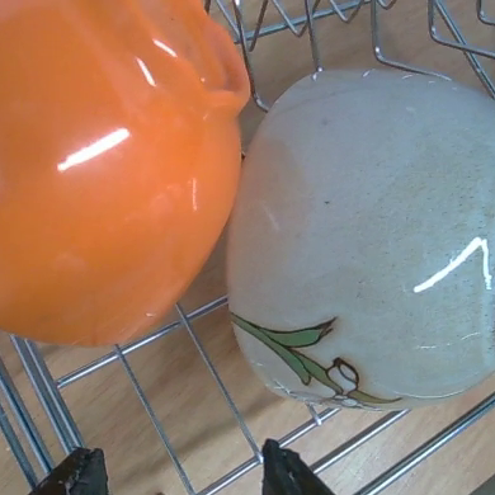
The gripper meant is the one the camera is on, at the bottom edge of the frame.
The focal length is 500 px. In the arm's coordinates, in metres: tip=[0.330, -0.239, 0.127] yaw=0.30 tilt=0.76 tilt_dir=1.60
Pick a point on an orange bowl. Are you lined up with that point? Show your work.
Orange bowl: pixel (31, 165)
Where the gripper would land if lowered vertically: (113, 455)
Offset right in the picture ≈ -0.033 m
Offset up in the picture ≈ 0.056 m
Picture right, in the arm's axes = (cos(yaw), sin(yaw)) = (cos(0.30), sin(0.30)) = (0.955, 0.296)
Picture up, in the arm's axes = (-sin(yaw), cos(yaw)) = (-0.296, 0.955)
Move = offset right × picture right + offset up × picture up = -0.033 × (0.955, 0.296) + 0.056 × (-0.296, 0.955) = (-0.048, 0.044) m
Target = tip + move = (0.330, -0.239) + (-0.048, 0.044) = (0.282, -0.195) m
Distance to move = √((-0.048)² + 0.044²) = 0.065 m
Lined up (within 0.02 m)? 0.065 ≥ 0.02, so no
